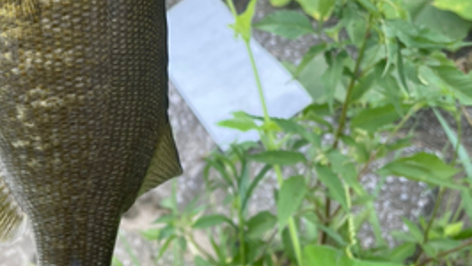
the white paper camera depth: 87cm.
